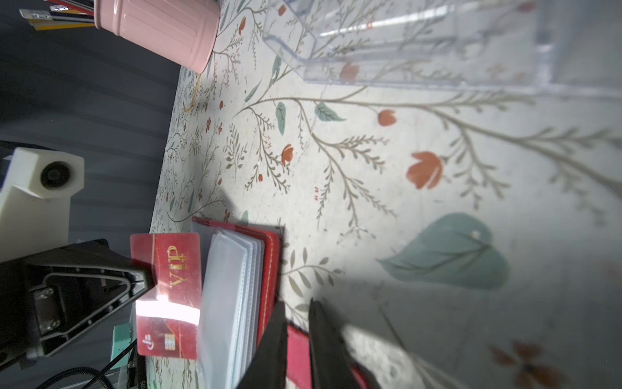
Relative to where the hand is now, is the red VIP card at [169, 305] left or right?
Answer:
Left.
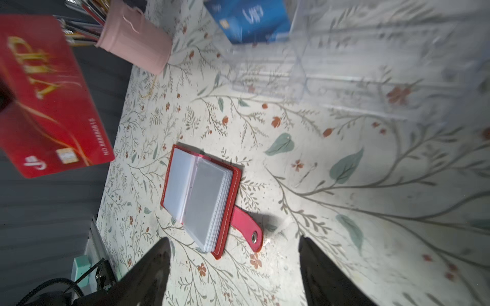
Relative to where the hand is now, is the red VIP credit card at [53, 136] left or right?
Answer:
Left.
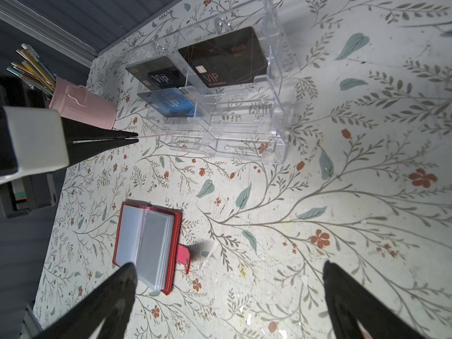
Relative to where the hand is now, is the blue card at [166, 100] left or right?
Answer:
Left.
